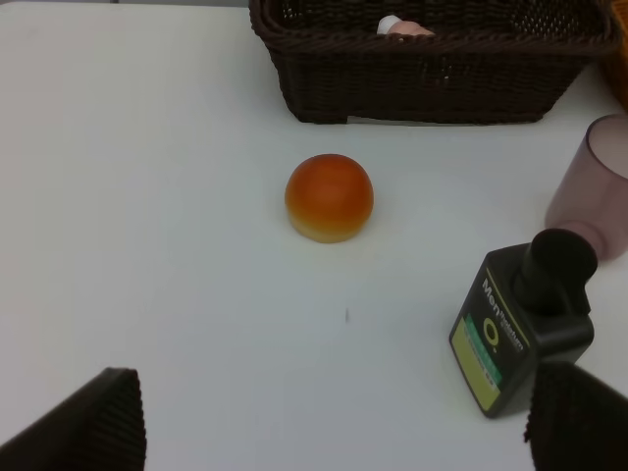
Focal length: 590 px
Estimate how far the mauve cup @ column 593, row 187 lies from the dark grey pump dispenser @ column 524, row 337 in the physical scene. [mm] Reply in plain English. A straight line from the dark grey pump dispenser to the mauve cup would be 139 millimeters long.
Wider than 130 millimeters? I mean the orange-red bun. No.
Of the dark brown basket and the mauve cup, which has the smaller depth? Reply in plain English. Of the two, the dark brown basket and the mauve cup, the one nearest the camera is the mauve cup.
